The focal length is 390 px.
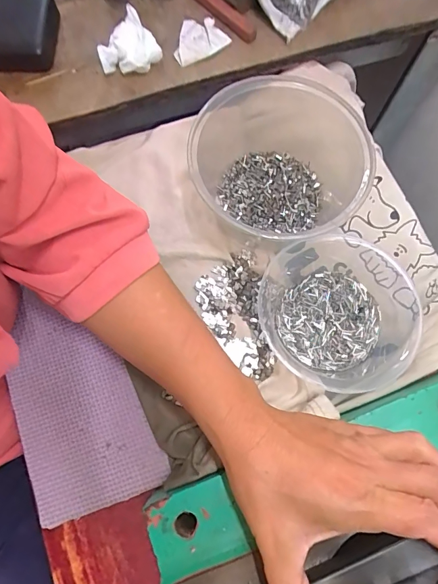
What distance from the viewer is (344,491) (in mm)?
204

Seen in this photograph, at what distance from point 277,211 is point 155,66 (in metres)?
0.18

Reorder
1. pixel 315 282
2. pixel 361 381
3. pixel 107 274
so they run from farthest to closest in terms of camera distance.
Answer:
pixel 315 282, pixel 361 381, pixel 107 274

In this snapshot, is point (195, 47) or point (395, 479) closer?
point (395, 479)

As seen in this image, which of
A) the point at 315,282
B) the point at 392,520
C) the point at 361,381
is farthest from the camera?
the point at 315,282

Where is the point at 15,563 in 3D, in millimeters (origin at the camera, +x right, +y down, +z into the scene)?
(-186, 247, 355)

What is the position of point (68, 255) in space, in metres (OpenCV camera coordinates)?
(-0.098, -0.024, 0.255)

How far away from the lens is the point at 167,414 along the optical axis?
31.4 cm

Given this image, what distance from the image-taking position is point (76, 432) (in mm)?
317

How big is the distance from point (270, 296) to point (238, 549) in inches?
7.35

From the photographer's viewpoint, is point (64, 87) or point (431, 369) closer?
point (431, 369)

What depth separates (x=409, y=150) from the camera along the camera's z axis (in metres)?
0.55

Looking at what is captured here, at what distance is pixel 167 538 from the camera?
254 mm

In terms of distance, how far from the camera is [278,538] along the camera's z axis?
20.7cm

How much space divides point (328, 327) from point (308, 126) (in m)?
0.19

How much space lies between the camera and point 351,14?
38.6cm

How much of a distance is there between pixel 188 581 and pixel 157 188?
30.5cm

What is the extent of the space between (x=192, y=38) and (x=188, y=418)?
0.34 metres

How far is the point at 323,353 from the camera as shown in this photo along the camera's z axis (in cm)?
32.1

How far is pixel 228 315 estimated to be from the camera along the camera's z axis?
0.33m

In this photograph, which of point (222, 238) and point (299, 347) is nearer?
point (299, 347)

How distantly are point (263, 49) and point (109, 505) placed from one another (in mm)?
425

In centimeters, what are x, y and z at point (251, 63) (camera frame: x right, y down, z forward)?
(3.1, -21.6, 36.9)
